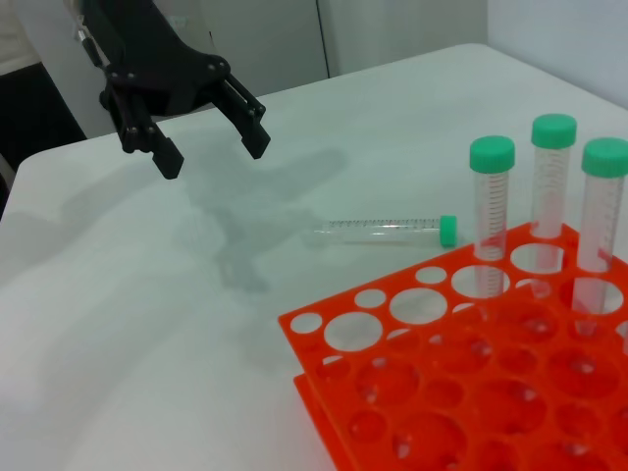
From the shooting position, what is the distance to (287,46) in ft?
6.907

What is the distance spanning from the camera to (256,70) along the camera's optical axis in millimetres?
2142

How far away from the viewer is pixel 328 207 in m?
0.529

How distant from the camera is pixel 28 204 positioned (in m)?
0.623

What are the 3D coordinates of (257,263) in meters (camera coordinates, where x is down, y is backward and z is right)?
(0.021, -0.475, -0.051)

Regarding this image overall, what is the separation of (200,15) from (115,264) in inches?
67.87

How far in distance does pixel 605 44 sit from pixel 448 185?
227mm

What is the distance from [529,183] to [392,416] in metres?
0.317

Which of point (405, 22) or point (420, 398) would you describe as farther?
point (405, 22)

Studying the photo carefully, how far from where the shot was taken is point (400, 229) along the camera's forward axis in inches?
18.91

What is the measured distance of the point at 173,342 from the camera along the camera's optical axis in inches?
16.31

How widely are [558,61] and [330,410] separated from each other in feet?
1.810

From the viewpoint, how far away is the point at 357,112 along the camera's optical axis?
0.693m

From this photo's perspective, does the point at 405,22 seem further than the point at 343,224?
Yes

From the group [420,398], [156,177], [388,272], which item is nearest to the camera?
[420,398]

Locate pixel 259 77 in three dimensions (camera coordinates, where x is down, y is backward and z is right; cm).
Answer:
(-57.9, -215.6, -22.1)

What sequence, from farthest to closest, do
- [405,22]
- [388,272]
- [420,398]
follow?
[405,22], [388,272], [420,398]

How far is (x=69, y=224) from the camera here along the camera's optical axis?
0.575 meters

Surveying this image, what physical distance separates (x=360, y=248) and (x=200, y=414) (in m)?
0.180

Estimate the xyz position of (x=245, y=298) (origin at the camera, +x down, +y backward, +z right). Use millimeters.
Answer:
(46, -441, -56)

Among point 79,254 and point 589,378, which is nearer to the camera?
point 589,378

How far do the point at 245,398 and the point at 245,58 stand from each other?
191.3 centimetres

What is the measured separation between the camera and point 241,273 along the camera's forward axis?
467mm
